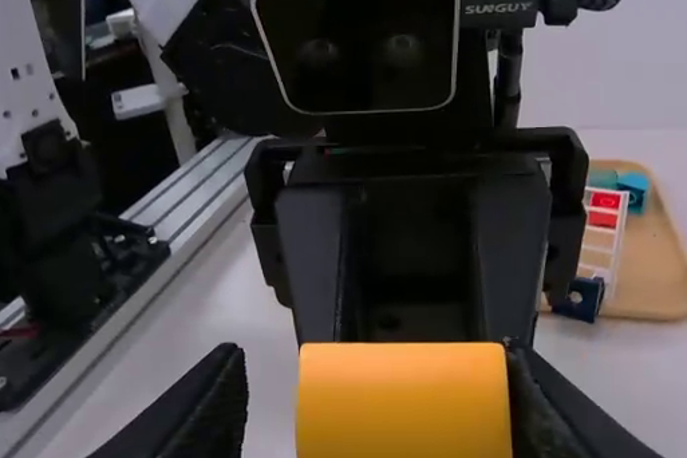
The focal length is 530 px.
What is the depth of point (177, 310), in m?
0.508
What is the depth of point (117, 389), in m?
0.426
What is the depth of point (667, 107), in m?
0.693
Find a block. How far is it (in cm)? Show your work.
Position in the image: (405, 418)
Opposite edges: (296, 417), (509, 417)
Apparent size = 509 − 296 = 213 px
Physical size ≈ 3.1 cm
Depth = focal length × physical size ÷ apparent size = 530 × 3.1 ÷ 213 = 7.7 cm
